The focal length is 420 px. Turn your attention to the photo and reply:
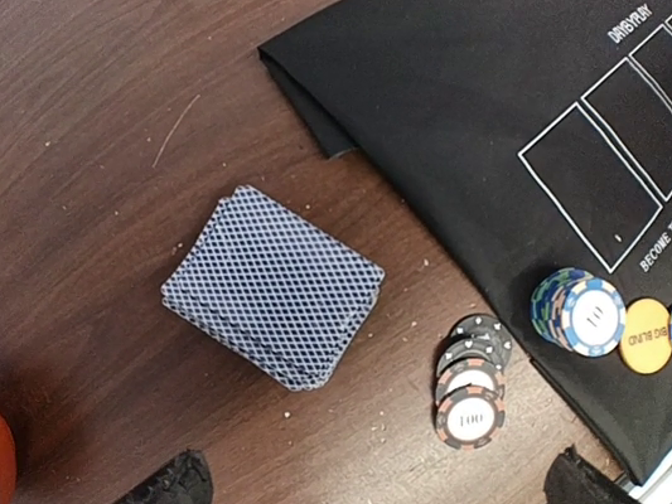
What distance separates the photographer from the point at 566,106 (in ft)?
0.796

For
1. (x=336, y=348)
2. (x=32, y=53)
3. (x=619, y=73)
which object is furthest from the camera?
(x=32, y=53)

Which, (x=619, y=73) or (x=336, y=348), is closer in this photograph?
(x=336, y=348)

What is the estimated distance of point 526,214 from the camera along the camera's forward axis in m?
0.230

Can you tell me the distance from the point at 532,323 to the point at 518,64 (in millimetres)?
170

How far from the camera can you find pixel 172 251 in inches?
9.41

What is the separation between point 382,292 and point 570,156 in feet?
0.489

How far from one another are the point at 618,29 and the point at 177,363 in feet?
1.307

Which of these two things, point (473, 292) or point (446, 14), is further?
point (446, 14)

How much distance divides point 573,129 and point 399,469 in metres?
0.238

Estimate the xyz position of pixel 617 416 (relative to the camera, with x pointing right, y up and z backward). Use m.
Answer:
(0.168, -0.099, -0.203)

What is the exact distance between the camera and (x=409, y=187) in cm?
22.8

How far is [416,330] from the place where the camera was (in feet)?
0.744

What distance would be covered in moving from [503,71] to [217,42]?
0.193 metres

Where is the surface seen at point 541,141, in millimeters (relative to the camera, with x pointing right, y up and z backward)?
(127, 70, -237)

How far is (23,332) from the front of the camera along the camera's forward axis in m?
0.235

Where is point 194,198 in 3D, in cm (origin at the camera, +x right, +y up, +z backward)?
(-8.5, 3.2, -24.4)

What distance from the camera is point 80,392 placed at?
0.227m

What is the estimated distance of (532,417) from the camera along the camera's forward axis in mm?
216

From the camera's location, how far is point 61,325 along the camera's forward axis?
9.24 inches

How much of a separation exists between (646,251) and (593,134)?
0.086 m

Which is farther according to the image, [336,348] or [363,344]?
[363,344]

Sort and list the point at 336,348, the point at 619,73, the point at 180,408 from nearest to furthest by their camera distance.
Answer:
the point at 336,348 < the point at 180,408 < the point at 619,73
